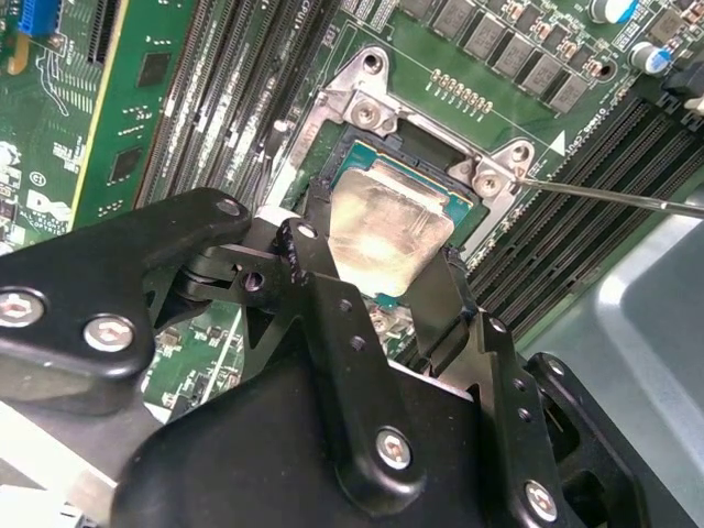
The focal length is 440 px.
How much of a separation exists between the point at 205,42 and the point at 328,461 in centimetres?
11.5

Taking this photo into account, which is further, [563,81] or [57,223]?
[57,223]

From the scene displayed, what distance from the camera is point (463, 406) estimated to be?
0.290ft

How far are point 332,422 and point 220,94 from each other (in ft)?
0.347

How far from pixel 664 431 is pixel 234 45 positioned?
0.170 meters

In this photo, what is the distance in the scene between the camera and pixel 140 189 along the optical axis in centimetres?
14.6

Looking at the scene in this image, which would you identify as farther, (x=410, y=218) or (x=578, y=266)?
(x=578, y=266)

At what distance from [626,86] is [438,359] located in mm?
100

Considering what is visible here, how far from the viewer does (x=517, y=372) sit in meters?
0.100

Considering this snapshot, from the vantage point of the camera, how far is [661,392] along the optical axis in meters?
0.135

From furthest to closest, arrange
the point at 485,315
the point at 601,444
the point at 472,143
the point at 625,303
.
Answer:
the point at 625,303
the point at 472,143
the point at 485,315
the point at 601,444

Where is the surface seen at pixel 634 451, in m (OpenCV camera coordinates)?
(0.063, 0.042, 0.095)

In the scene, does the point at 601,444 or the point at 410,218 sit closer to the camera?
the point at 601,444

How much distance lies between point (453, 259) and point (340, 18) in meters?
0.080

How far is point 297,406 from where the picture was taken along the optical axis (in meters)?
0.068

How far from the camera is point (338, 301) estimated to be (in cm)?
8.6

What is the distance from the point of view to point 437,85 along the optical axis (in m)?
0.130

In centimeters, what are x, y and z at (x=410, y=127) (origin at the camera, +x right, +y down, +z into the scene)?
(1.9, -4.2, 13.6)

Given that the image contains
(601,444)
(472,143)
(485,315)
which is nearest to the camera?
(601,444)

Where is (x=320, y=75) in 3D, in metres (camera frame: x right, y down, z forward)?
(-0.009, -0.055, 0.129)

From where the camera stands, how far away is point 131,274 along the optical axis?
0.073 m

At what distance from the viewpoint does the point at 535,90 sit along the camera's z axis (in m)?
0.128

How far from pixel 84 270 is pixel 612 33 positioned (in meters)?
0.144
